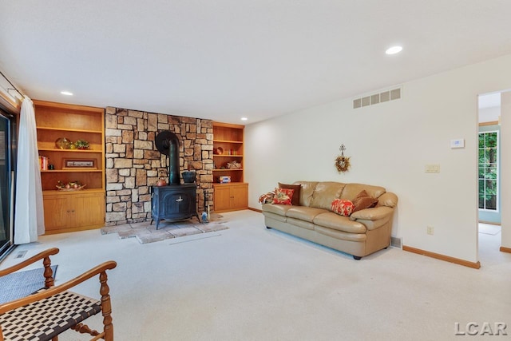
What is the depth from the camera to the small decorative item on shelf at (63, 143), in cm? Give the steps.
Opposite edges: (55, 143), (71, 143)
Actual span across the view ≈ 33.4 cm
Span in the image = 71 − 55 = 16 px
Focal length ≈ 250 px
Depth = focal length × actual span / span in the image = 250 × 33.4 / 16 = 521.9 cm
